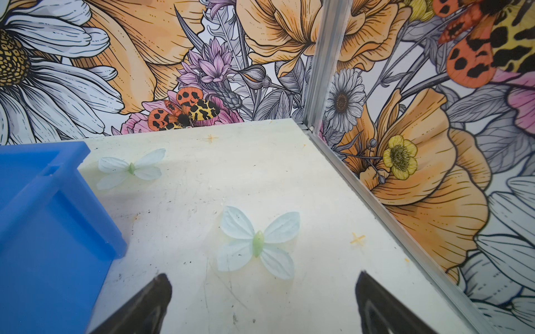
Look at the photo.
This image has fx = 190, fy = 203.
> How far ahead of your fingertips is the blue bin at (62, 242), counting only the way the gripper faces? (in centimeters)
4.2
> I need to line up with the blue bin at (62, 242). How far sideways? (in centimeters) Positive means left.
14.7
